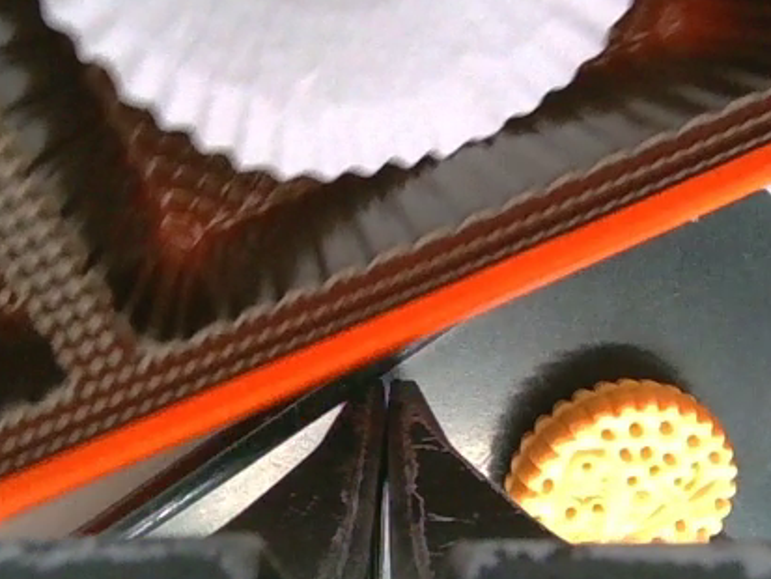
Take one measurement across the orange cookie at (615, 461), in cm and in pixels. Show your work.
True size ~ 4.5 cm
Edge pixels: (512, 461), (732, 461)
Size in the image = 732 - 512 = 220 px
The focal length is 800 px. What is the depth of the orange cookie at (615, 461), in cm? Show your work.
Depth = focal length * true size / size in the image = 800 * 4.5 / 220 = 16.4 cm
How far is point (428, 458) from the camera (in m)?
0.10
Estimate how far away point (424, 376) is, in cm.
15.4
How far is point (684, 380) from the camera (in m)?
0.16
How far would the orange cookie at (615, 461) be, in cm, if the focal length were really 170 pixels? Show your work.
Depth = focal length * true size / size in the image = 170 * 4.5 / 220 = 3.5 cm
